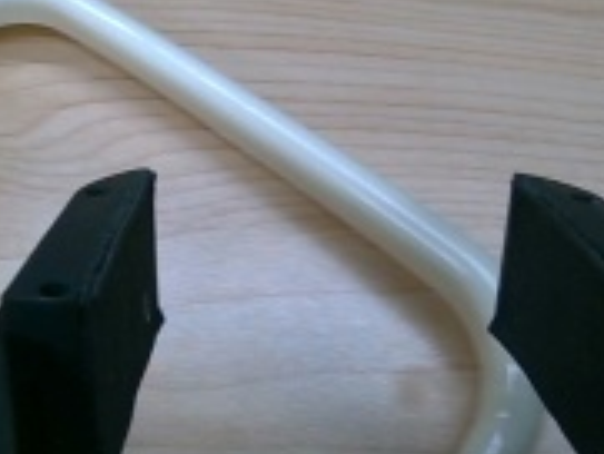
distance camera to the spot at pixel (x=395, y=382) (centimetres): 13.6
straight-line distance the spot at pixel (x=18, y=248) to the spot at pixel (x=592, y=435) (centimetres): 11.4
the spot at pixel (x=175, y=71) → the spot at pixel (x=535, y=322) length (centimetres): 10.2
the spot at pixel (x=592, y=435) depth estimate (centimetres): 8.0
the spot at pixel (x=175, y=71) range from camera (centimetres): 16.2
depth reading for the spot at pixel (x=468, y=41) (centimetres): 17.6
